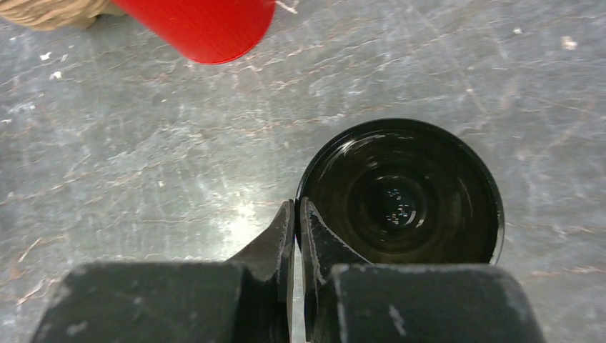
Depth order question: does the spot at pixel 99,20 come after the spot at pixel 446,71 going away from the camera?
Yes.
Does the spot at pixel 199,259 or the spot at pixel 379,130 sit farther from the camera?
The spot at pixel 199,259, by depth.
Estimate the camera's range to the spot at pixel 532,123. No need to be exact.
About 22 centimetres.
